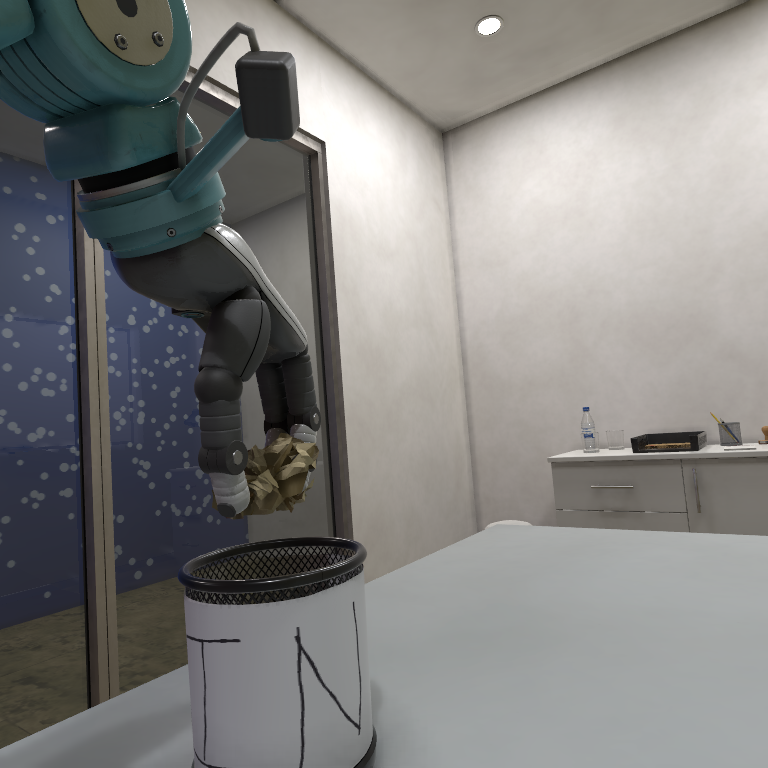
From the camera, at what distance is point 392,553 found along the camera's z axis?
248.0cm

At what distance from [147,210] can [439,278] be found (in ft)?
9.774

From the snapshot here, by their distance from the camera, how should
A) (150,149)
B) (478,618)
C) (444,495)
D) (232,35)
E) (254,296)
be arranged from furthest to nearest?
(444,495), (478,618), (254,296), (150,149), (232,35)

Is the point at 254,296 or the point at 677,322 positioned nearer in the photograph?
the point at 254,296

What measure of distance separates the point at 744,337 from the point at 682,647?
2.502m

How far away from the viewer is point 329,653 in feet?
0.844

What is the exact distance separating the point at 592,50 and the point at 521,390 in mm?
1741

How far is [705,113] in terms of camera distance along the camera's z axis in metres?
2.531

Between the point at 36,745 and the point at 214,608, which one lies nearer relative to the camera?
the point at 214,608

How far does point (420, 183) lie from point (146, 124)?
9.994ft

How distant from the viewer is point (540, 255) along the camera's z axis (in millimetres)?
2978

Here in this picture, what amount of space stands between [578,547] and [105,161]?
668 millimetres

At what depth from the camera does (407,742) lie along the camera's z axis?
11.64 inches

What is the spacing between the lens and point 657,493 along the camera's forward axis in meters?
2.211

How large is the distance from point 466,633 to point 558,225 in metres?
2.834

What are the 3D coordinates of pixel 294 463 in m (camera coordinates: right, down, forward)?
(-0.047, 0.042, 0.286)

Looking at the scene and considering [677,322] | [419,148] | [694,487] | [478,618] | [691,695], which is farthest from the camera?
[419,148]

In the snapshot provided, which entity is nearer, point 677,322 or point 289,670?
point 289,670

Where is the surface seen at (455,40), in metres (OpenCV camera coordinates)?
(0.335, -1.610, 2.551)

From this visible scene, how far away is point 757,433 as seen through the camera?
2.390 meters

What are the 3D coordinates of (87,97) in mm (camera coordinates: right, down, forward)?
(-115, -111, 210)

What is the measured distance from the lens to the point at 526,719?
30.9cm

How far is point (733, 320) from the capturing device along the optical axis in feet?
8.039
